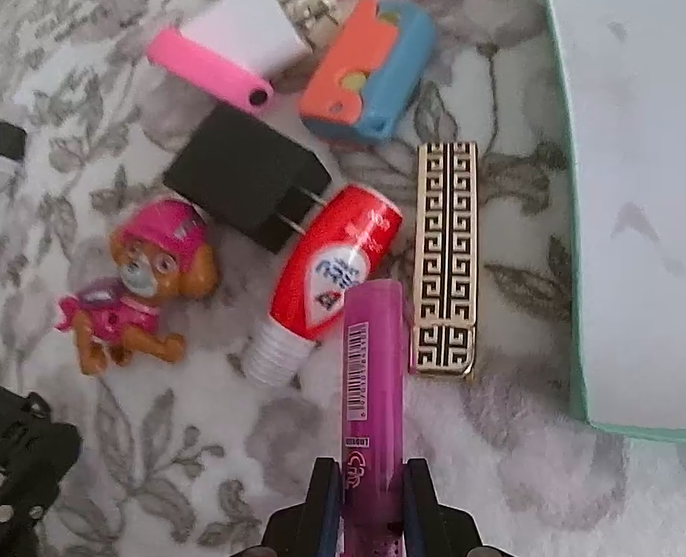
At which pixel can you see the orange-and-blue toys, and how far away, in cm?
(368, 67), 16.4 cm

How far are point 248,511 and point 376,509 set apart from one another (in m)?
0.070

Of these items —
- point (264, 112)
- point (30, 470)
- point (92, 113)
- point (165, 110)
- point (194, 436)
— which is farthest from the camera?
point (92, 113)

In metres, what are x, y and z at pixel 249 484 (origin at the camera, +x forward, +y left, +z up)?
(0.155, 0.036, -0.075)

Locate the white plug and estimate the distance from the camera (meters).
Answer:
[252, 24], 0.162 meters

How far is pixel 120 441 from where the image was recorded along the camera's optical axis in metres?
0.179

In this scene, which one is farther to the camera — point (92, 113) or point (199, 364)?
point (92, 113)

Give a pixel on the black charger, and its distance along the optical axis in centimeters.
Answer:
[246, 177], 15.8 centimeters

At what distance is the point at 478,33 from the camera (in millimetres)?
176

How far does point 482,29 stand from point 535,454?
0.576 ft

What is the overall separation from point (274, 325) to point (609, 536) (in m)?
0.131

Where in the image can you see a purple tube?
(372, 378)

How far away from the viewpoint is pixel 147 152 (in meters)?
0.220

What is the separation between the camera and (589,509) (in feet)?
0.378

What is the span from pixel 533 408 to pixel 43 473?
171mm

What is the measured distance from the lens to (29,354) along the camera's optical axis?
8.51 inches

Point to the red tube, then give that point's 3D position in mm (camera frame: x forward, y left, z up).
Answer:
(330,274), at (144, 4, 1)

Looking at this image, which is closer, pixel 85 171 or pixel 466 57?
pixel 466 57

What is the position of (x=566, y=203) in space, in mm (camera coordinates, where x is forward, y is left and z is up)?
(145, -77, 29)

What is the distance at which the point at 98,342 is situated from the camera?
170 mm

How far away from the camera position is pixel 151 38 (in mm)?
256

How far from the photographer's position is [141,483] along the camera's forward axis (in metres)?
0.170

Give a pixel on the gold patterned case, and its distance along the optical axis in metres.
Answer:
[446,260], 0.140 metres
